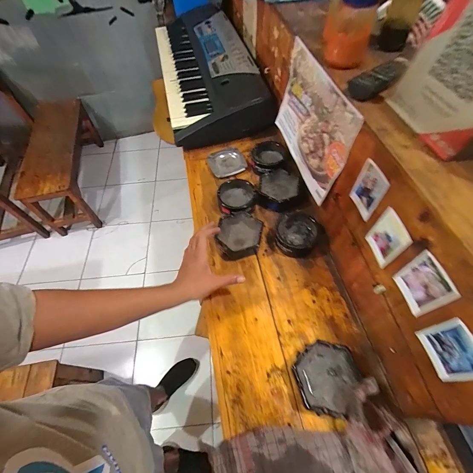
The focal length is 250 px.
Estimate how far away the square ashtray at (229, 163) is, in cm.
77.5
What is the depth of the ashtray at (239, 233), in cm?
62.4
